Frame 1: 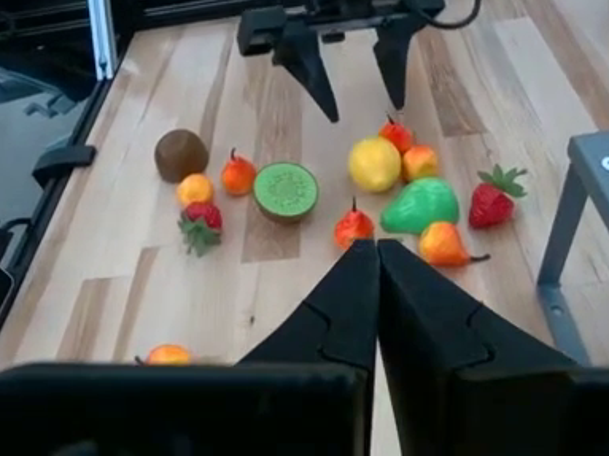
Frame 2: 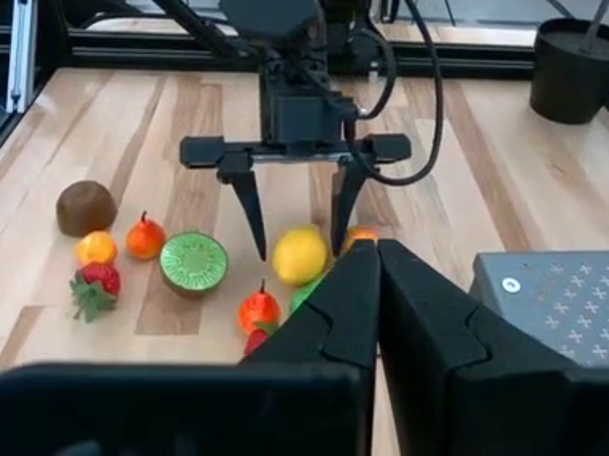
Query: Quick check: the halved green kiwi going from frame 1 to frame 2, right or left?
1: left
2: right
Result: 1
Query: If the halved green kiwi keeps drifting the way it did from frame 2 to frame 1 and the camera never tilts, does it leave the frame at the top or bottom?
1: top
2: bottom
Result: 1
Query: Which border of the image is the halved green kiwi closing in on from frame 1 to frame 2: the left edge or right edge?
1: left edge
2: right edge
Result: 1
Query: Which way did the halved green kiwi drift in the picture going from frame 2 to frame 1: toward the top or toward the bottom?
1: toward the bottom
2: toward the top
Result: 2
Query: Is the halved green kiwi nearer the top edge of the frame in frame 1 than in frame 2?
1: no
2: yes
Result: 2
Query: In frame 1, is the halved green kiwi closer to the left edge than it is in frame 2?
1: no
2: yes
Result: 1
